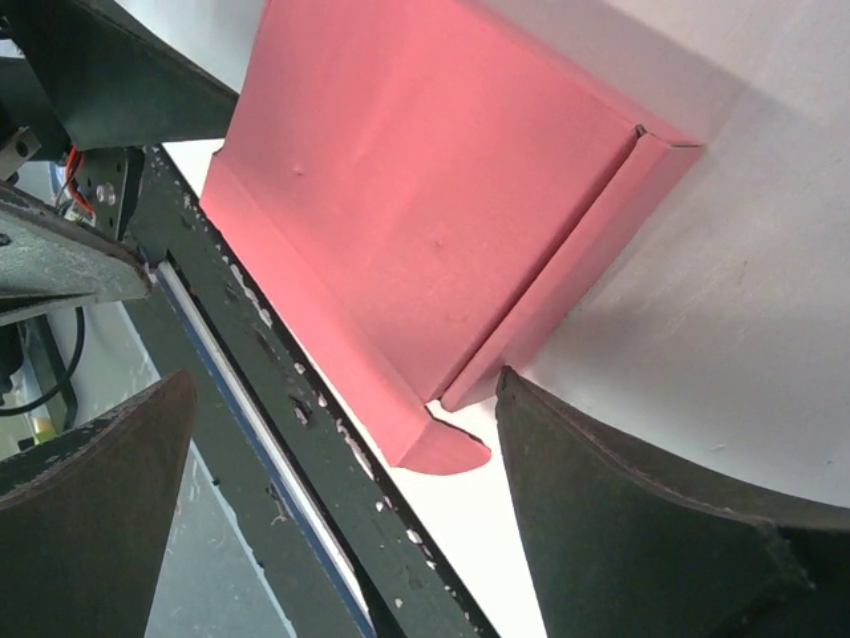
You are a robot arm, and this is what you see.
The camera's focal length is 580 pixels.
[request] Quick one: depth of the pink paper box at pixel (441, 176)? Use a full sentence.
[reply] In this image, the depth of the pink paper box is roughly 135 mm.
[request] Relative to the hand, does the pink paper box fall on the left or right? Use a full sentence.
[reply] To reach the pink paper box, the hand has to go right.
